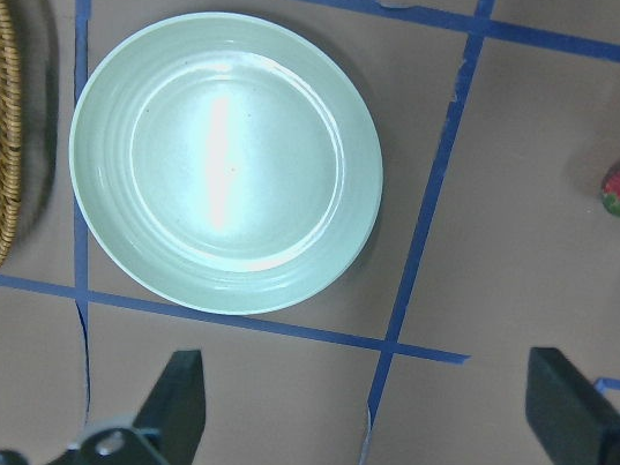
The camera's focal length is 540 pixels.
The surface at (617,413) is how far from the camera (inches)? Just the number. 4.3
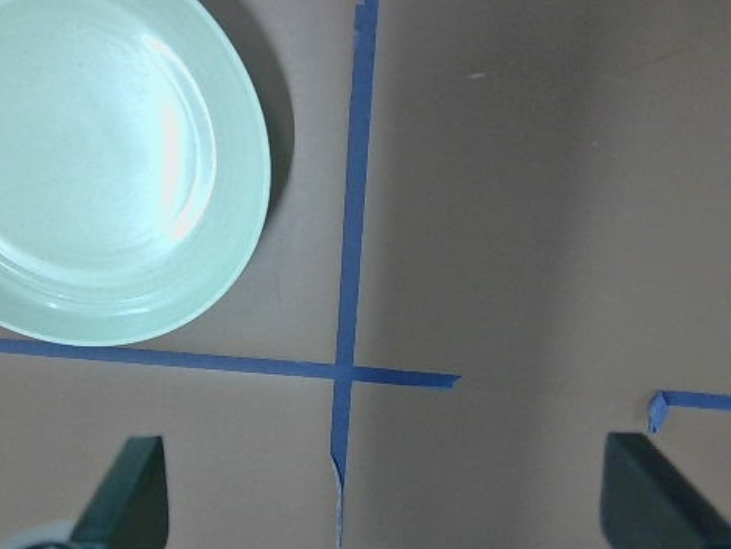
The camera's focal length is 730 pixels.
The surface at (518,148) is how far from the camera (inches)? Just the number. 13.4
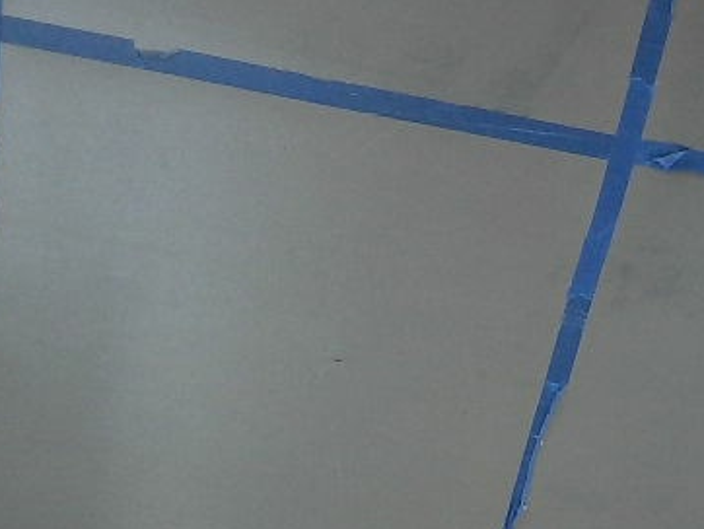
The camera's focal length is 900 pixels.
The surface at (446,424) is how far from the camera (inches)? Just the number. 15.0
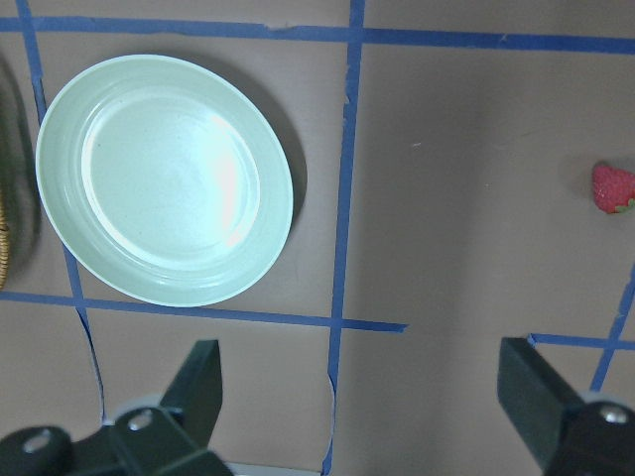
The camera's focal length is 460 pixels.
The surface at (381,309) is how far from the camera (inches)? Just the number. 16.0
